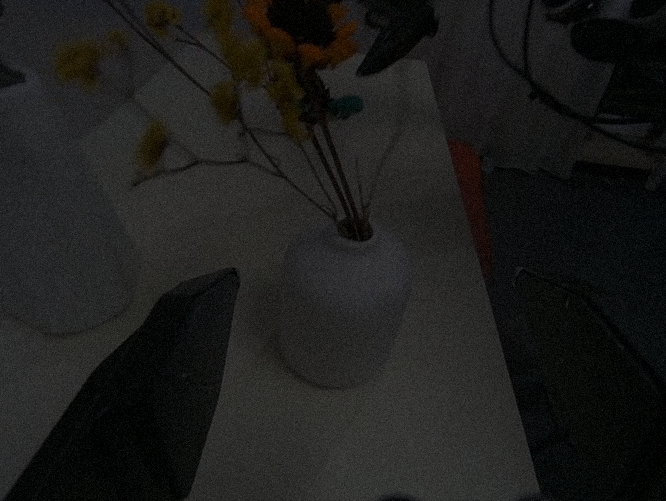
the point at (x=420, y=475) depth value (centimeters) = 22
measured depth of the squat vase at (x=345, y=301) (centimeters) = 20
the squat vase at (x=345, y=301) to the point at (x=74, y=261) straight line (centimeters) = 16
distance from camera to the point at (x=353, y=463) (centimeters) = 22
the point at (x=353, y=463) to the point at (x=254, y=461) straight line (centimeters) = 5
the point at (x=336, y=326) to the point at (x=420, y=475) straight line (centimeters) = 9
